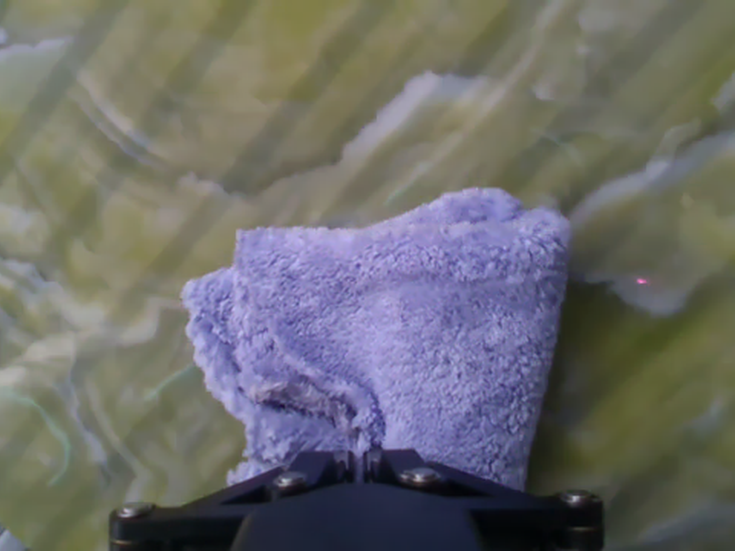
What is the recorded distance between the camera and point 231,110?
269 millimetres

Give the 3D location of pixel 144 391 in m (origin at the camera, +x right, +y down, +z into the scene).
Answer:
(-0.098, 0.051, 0.304)

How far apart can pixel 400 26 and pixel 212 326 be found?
4.98 inches

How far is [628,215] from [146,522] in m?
0.20

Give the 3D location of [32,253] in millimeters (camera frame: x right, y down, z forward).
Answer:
(-144, -10, 300)

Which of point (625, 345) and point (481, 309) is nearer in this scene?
point (481, 309)

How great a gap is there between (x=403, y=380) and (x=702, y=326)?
0.391ft

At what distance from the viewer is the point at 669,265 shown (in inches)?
9.91

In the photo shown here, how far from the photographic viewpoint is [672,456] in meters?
0.27

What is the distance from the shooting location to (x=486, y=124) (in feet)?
0.83

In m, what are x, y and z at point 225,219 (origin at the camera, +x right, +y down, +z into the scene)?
(-0.057, -0.023, 0.280)

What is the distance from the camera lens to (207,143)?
0.900 ft

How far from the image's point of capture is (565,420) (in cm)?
27.2

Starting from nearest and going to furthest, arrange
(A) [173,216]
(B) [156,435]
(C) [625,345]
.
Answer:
1. (C) [625,345]
2. (A) [173,216]
3. (B) [156,435]

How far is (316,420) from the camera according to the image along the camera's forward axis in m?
0.22

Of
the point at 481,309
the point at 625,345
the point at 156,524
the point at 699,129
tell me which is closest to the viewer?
the point at 156,524

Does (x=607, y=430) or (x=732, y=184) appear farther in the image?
(x=607, y=430)

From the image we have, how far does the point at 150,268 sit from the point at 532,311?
164mm

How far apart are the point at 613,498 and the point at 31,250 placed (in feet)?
0.86

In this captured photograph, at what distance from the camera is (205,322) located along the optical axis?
9.13 inches

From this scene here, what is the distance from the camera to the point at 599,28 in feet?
0.78

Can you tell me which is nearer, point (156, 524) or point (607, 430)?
point (156, 524)

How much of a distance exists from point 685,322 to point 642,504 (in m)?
0.07
